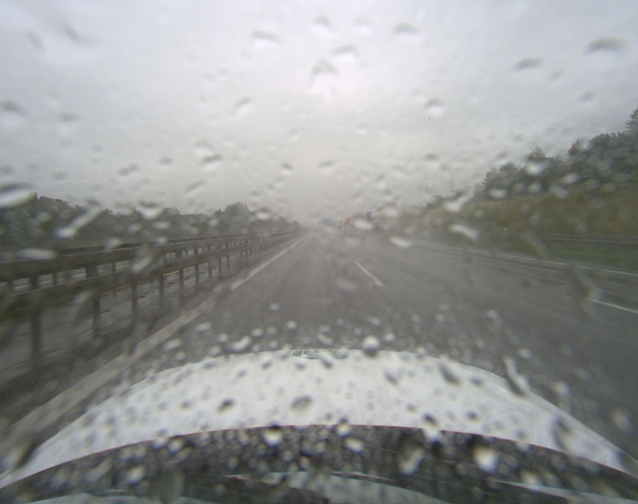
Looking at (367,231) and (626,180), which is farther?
(367,231)

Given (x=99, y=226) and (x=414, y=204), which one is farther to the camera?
(x=99, y=226)

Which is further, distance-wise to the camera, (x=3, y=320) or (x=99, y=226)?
(x=99, y=226)

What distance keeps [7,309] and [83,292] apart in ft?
4.15

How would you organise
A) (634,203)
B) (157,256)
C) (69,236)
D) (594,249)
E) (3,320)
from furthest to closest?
(69,236)
(634,203)
(594,249)
(157,256)
(3,320)

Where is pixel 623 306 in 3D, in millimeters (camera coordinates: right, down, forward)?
(5299, 903, 5917)

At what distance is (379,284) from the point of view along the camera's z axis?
8.65 meters

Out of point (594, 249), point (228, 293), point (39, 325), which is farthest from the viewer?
point (594, 249)

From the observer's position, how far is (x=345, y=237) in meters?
30.3

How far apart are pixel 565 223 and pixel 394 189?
16.1 meters

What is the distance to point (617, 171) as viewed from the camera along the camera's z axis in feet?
74.9

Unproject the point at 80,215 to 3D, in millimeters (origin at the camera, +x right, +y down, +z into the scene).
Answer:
(-30777, -4725, 41918)

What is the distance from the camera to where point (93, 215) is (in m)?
42.9

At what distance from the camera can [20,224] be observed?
3098cm

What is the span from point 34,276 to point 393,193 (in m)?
32.9

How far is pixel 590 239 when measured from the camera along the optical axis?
1875 cm

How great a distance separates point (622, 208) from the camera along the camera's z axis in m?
20.0

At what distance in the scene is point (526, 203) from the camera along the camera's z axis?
31.7m

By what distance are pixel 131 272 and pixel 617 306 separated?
931 cm

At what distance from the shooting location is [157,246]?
332 inches

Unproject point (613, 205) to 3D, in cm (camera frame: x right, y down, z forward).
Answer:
(1862, -295, 2091)

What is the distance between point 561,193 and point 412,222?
1277 cm

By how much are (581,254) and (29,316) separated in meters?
19.4
